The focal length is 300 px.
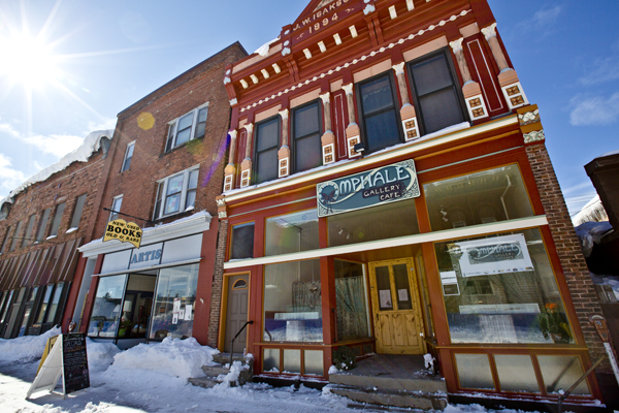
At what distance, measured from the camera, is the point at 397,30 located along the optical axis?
907 cm

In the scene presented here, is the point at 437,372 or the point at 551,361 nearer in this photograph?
the point at 551,361

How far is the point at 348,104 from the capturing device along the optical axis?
9133mm

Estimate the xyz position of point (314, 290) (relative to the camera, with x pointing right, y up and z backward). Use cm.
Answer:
(13, -229, -807)

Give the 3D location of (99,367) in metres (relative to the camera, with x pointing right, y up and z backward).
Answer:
(-6.96, -5.31, -9.80)

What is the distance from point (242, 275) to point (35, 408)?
17.0 feet

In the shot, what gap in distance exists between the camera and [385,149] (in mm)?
7805

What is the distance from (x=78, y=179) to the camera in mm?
18891

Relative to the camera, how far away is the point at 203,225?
1067 cm

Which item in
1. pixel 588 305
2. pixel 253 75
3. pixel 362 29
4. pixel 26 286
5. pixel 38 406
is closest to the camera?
pixel 588 305

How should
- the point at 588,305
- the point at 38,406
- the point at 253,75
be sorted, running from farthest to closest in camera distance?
the point at 253,75 > the point at 38,406 > the point at 588,305

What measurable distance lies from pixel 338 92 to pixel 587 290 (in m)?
7.88

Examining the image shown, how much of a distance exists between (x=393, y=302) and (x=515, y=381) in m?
3.87

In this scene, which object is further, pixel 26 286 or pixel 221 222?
pixel 26 286

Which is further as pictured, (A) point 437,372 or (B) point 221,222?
(B) point 221,222

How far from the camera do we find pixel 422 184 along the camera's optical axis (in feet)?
23.8

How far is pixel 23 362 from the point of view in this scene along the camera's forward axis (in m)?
11.4

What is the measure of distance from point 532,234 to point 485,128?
2.50m

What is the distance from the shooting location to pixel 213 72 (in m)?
14.2

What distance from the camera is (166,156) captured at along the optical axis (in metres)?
14.1

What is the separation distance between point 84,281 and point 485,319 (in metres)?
16.8

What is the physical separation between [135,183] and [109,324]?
21.7 ft

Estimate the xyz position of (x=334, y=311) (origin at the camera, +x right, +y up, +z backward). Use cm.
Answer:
(66, -273, -771)
